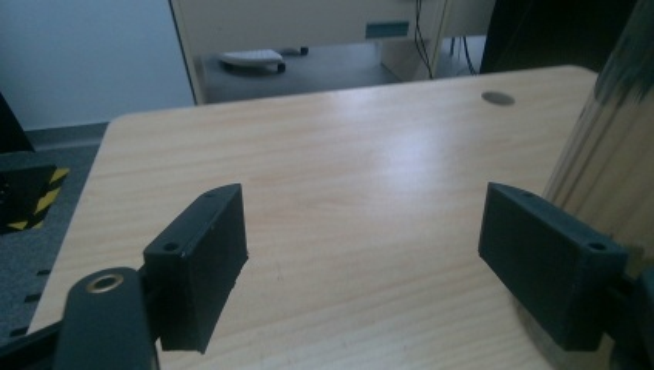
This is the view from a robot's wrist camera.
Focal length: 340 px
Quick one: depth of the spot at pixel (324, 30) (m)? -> roughly 1.443 m
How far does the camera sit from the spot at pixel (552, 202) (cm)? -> roughly 20.5 cm
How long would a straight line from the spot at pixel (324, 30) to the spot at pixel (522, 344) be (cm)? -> roughly 145.2 cm
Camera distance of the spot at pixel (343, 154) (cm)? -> roughly 38.3 cm
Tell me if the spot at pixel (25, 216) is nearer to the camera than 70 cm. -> no
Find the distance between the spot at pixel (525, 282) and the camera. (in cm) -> roughly 7.9 cm
